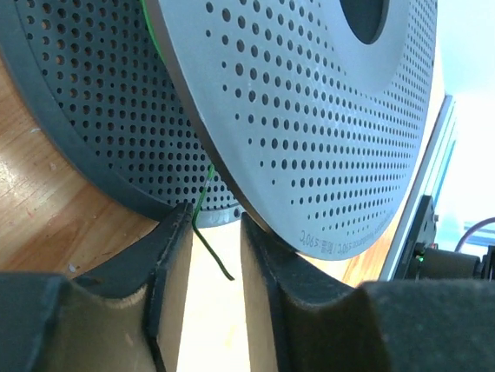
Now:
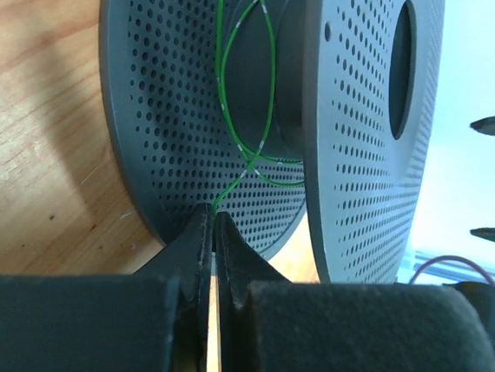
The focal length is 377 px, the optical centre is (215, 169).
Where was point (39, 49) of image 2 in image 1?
out of view
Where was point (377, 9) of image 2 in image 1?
out of view
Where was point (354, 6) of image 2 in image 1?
out of view
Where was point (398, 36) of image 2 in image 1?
out of view
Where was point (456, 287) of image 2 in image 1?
out of view
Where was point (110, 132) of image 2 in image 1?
out of view
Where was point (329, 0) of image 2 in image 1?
out of view
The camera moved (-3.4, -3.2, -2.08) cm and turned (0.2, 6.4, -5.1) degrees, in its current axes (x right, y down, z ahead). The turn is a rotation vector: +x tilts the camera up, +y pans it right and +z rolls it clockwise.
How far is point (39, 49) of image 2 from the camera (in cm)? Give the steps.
Match in image 1: out of view, so can't triangulate
Depth ≈ 9.4 cm
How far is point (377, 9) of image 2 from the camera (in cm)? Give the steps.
Match in image 1: out of view, so can't triangulate
Depth ≈ 10.3 cm
